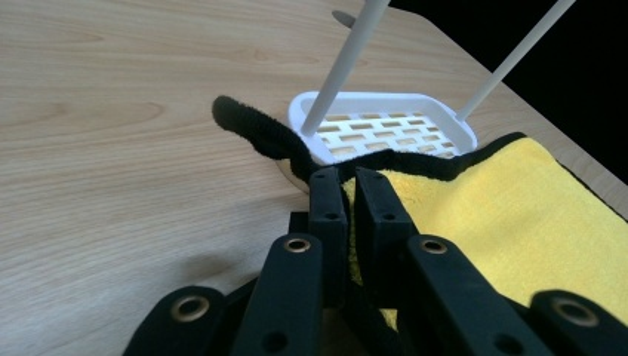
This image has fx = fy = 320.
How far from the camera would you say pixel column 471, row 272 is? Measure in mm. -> 62 millimetres.
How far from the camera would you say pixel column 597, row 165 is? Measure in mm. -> 416 millimetres.
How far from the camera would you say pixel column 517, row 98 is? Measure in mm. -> 473 millimetres.
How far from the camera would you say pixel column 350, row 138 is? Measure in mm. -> 204 millimetres.
